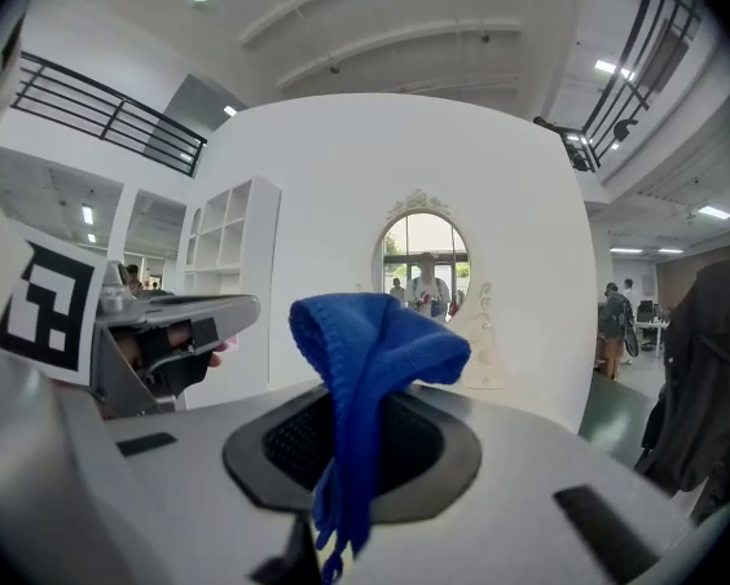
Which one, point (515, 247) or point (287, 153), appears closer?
point (515, 247)

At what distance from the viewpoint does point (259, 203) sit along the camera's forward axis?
3.764 feet

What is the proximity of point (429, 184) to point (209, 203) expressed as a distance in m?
1.80

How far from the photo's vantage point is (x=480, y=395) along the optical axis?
0.75 metres

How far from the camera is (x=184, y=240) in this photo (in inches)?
79.04

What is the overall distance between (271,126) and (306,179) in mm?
1078

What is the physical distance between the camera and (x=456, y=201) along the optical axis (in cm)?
83.0

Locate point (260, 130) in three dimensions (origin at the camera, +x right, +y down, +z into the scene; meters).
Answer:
(-1.105, -1.738, 1.528)

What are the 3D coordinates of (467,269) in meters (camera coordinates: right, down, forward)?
(0.463, -0.098, 0.819)

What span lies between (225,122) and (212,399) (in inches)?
149.37

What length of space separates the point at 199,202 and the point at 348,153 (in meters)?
2.27

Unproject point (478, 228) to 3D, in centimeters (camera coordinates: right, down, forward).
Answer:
(51.8, -28.5, 79.5)

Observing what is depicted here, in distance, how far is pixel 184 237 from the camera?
2.02 m

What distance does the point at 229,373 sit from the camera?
97.2 cm

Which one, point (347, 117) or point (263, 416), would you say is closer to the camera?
point (263, 416)

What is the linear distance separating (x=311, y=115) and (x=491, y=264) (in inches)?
69.77

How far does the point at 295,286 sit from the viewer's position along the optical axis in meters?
1.18

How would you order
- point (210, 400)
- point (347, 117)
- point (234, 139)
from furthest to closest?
point (234, 139) → point (347, 117) → point (210, 400)

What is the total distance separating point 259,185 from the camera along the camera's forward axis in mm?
1128

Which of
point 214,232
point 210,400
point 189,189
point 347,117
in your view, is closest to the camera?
point 210,400

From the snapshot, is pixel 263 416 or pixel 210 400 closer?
pixel 263 416

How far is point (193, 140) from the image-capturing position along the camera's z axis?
209.6cm

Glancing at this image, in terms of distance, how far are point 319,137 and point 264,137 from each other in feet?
2.68
